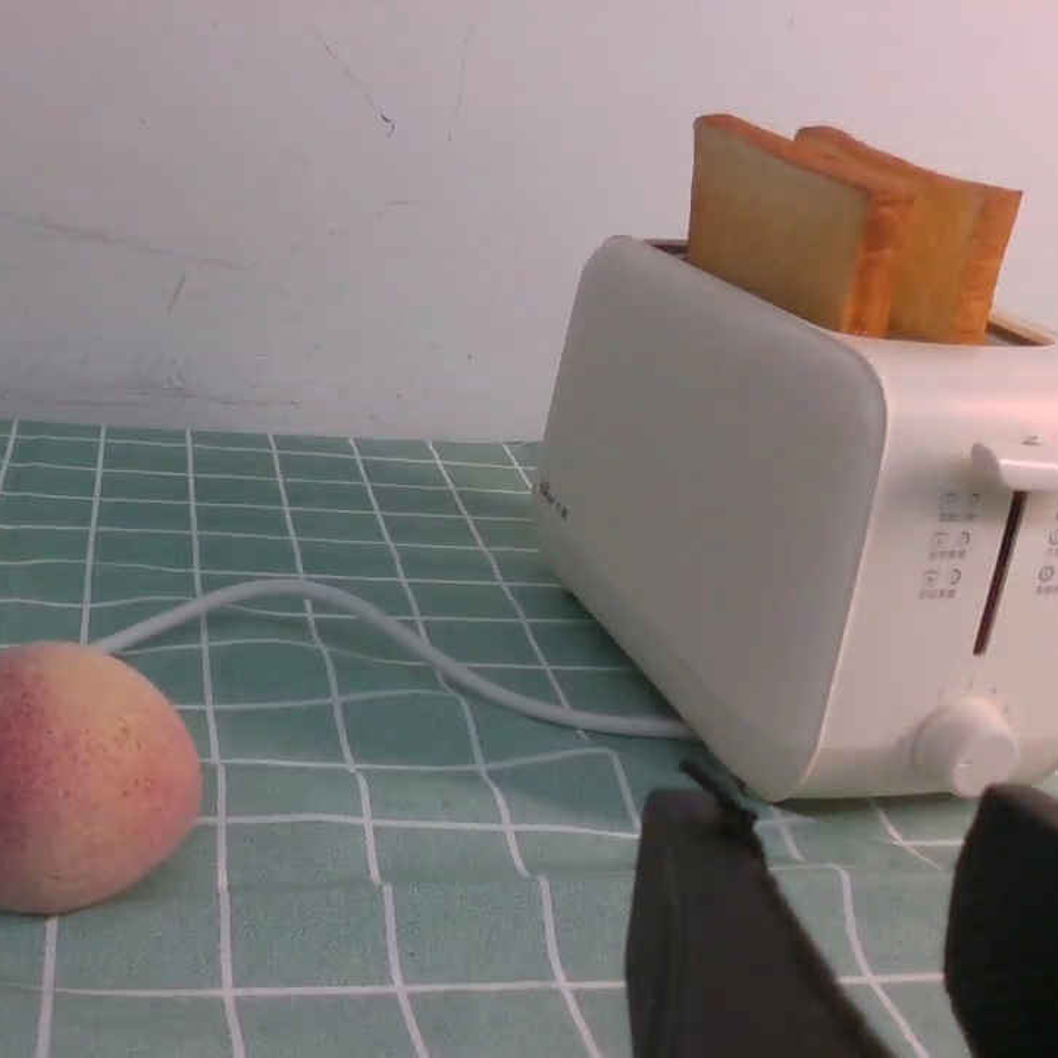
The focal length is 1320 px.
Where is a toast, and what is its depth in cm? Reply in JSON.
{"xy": [800, 210], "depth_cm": 45.6}
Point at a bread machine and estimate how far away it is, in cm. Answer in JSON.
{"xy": [845, 509], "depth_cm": 40.2}
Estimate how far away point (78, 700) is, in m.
0.349
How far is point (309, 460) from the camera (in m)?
0.725
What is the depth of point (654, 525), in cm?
50.2
